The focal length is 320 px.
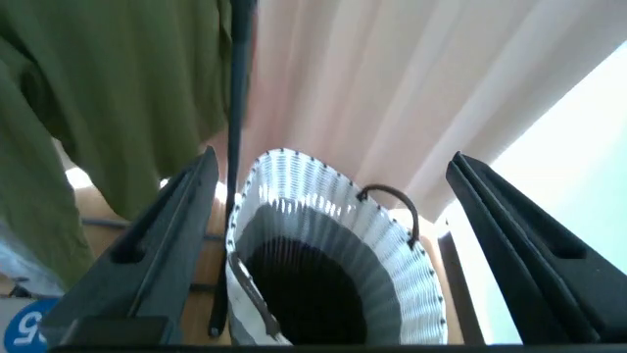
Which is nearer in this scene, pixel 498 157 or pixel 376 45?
pixel 376 45

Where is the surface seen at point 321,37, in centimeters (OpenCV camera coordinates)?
(2.6, -29.7, 67.6)

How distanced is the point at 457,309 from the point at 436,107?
0.676 metres

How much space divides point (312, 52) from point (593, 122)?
632mm

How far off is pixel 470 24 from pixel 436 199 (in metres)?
0.655

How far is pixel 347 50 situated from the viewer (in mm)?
705

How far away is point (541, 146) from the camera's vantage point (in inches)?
31.60

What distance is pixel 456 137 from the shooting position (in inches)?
35.98

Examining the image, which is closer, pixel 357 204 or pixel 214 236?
pixel 357 204

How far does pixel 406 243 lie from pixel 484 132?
479 mm

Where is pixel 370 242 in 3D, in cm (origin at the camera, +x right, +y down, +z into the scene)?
(13.2, 14.1, 69.2)

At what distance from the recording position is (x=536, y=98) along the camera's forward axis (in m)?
0.775

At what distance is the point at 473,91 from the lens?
78.7 cm

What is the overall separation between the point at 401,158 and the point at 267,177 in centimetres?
48.9

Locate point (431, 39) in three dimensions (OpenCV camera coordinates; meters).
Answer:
(0.265, -0.300, 0.689)

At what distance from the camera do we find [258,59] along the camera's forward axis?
70.8 cm

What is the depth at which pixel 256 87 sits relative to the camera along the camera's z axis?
77.1 cm

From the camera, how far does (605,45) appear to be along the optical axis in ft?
2.113

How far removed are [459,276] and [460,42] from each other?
0.747m

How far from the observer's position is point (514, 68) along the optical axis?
72.9cm

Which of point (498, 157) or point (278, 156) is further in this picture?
point (498, 157)
